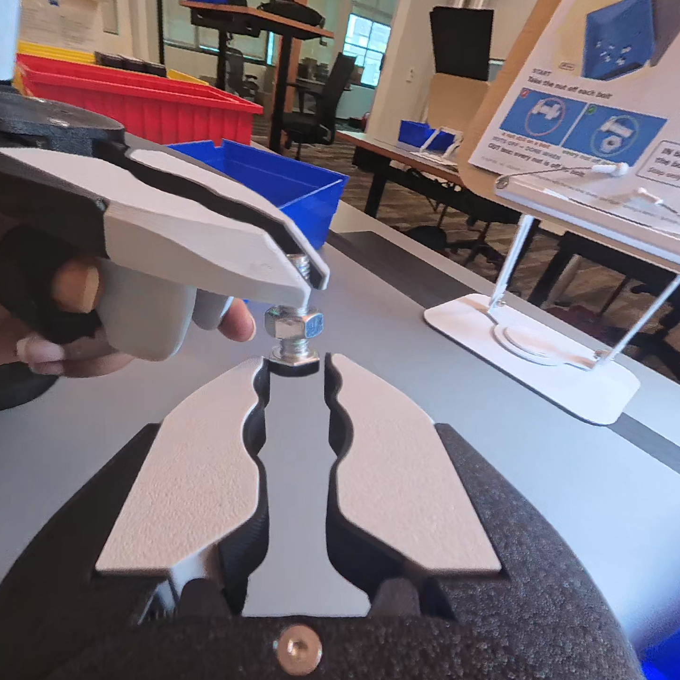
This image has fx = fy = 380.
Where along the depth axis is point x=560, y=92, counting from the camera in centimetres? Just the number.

40.7

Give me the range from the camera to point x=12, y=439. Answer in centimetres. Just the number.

21.3

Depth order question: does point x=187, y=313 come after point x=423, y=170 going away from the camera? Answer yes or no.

No

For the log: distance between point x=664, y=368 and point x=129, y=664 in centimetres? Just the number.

275.8

